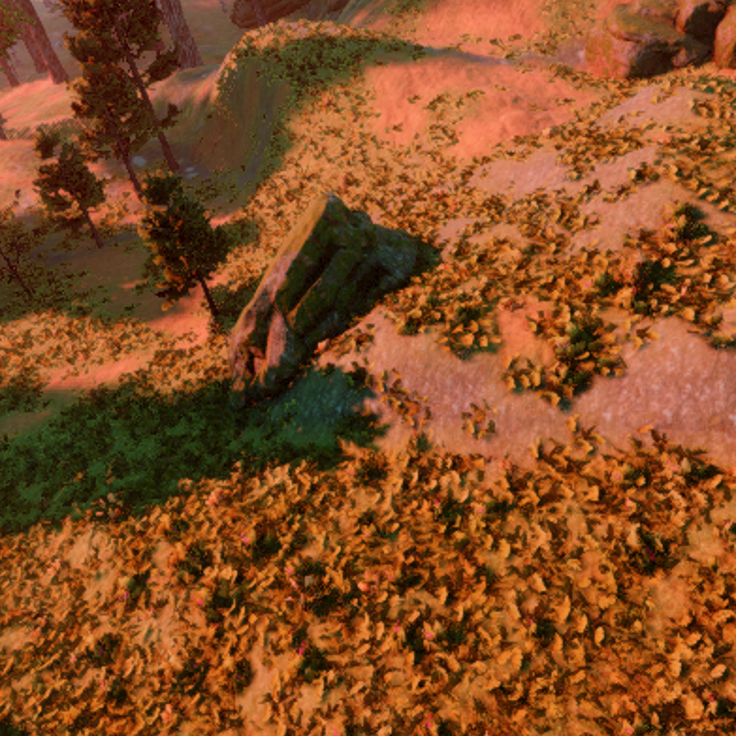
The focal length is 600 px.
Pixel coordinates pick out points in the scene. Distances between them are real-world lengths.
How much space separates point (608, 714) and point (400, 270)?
10337 mm

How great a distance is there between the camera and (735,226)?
40.1 feet

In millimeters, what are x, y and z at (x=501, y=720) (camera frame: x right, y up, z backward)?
(1701, -4526, -8522)

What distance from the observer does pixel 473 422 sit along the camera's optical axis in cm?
1216

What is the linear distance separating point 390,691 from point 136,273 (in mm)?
22552

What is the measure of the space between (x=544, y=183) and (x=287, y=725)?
1506cm

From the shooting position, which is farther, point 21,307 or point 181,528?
point 21,307

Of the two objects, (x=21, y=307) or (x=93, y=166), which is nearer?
(x=21, y=307)

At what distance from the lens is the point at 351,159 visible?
86.7 feet

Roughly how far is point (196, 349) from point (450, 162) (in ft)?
39.6

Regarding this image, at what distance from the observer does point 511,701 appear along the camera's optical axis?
8606 millimetres

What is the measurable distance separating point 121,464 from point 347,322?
726cm

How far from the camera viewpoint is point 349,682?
9.44 meters

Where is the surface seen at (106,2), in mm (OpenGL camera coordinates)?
(-12731, 17775, -26804)

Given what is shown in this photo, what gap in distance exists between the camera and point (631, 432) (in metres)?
10.9

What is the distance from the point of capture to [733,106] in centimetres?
1647

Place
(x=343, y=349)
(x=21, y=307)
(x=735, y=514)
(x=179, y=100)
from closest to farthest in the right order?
1. (x=735, y=514)
2. (x=343, y=349)
3. (x=21, y=307)
4. (x=179, y=100)

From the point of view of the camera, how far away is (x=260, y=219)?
2721cm

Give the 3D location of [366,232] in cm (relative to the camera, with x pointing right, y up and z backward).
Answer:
(-8, 366, -1577)

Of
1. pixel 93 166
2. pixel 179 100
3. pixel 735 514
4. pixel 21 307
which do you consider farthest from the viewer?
pixel 179 100

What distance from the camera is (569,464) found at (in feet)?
36.1

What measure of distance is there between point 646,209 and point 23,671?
625 inches

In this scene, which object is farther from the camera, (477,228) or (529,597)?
(477,228)
